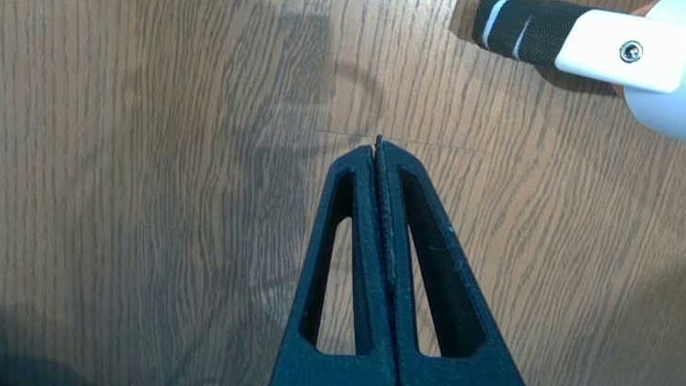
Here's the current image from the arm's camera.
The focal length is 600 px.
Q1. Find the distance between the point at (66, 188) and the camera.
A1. 43.1 centimeters from the camera.

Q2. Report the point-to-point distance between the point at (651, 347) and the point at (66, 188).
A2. My estimate is 45.1 centimeters.

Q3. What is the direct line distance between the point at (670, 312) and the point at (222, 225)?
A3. 33.7 centimeters or so.

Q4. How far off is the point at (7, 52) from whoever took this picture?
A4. Looks like 39.6 centimeters.

